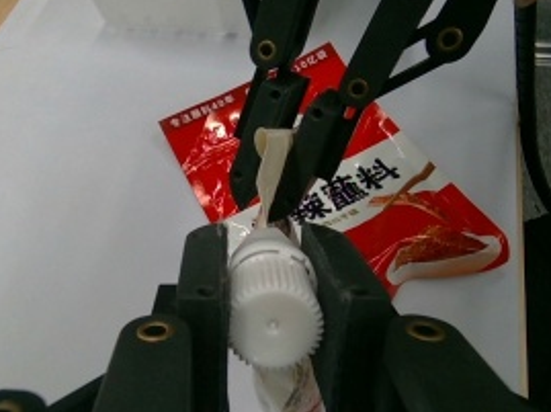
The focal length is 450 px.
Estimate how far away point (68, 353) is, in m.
0.292
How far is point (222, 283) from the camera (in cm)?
8.4
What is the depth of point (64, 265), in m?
0.324
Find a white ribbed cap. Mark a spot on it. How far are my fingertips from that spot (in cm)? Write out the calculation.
Where the fingertips would meet: pixel (255, 265), depth ~ 11.4 cm
White ribbed cap: pixel (275, 318), depth ~ 8.5 cm
Forward = object depth - fingertip depth = 8.5 - 11.4 = -2.9 cm
Right of the fingertips ~ 0.2 cm
Down from the fingertips ~ 0.8 cm
Distance = sqrt(forward**2 + right**2 + down**2) = sqrt((-2.9)**2 + 0.2**2 + 0.8**2) = 3.0 cm
